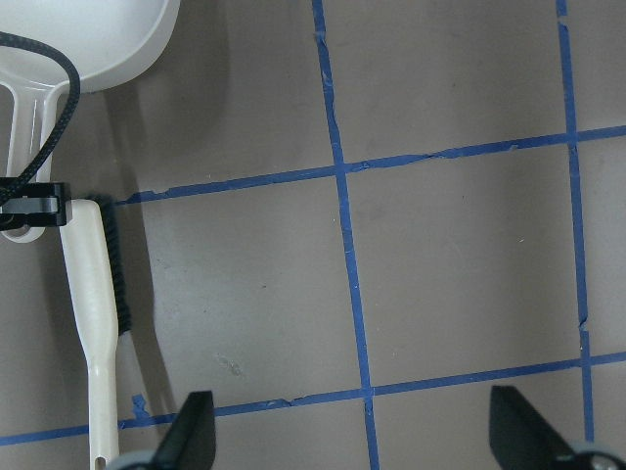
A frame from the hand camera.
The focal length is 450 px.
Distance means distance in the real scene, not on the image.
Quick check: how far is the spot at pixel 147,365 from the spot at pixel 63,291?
11.7 cm

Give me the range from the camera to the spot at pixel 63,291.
47.4 cm

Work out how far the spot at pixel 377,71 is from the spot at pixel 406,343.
28.0 cm

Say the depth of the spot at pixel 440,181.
46.3 cm

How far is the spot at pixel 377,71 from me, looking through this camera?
45.0 cm

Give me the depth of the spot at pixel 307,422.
49.4 cm

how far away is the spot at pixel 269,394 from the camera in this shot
48.9 cm

